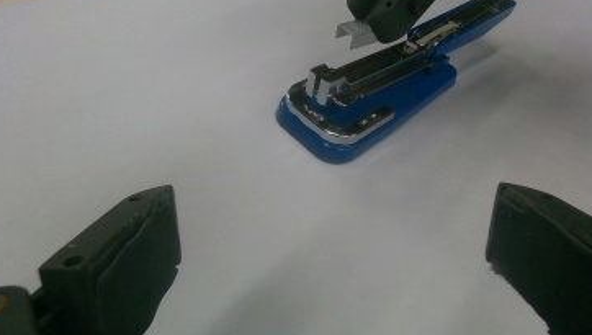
The chrome magazine near (376, 69) is at a depth of 20.9 centimeters.
The camera sees point (74, 312) at a depth of 6.0 centimeters.
From the lens, point (237, 51) is about 26.2 centimeters away.
From the lens, point (439, 41) is about 23.7 centimeters away.
Of point (38, 97) and point (56, 304), the more distant from the viewpoint is point (38, 97).
Relative to the camera, point (525, 219) sits at a depth of 7.5 centimeters.
The direct distance between point (525, 219) and the chrome magazine near (376, 69) works out to 15.0 centimeters.
Taking depth into account, point (383, 268) and point (237, 51) are 18.5 centimeters apart.
